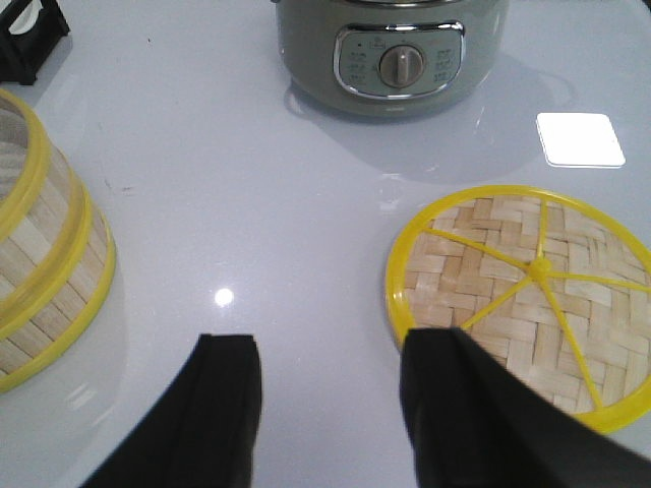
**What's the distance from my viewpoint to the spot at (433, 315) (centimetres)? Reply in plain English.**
The camera sees the spot at (433, 315) at a depth of 37.4cm.

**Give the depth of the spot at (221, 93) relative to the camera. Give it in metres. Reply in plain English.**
The distance between the lens and the spot at (221, 93) is 0.586m.

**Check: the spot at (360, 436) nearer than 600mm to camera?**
Yes

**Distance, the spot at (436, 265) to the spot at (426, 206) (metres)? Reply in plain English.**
The 3D distance between the spot at (436, 265) and the spot at (426, 206) comes to 0.070m.

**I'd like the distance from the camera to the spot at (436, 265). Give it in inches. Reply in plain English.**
The camera sees the spot at (436, 265) at a depth of 15.7in.

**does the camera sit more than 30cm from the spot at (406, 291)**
Yes

